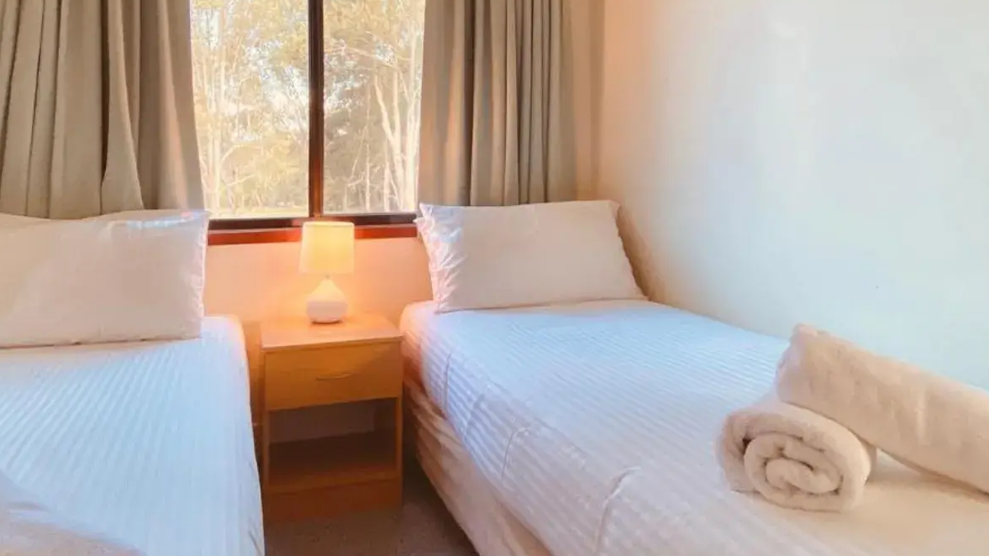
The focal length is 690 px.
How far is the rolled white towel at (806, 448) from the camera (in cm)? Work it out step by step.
Edge pixels: (720, 429), (867, 480)
Physical size ≈ 23.0 cm
Apparent size = sqrt((867 - 720)^2 + (480 - 429)^2) = 156 px
Distance = focal length * physical size / apparent size = 690 * 23.0 / 156 = 101.7 cm
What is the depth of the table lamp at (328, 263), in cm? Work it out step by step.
Edge pixels: (328, 219), (326, 324)
Physical size ≈ 36.4 cm
Apparent size = sqrt((328 - 326)^2 + (324 - 219)^2) = 105 px
Distance = focal length * physical size / apparent size = 690 * 36.4 / 105 = 239.2 cm
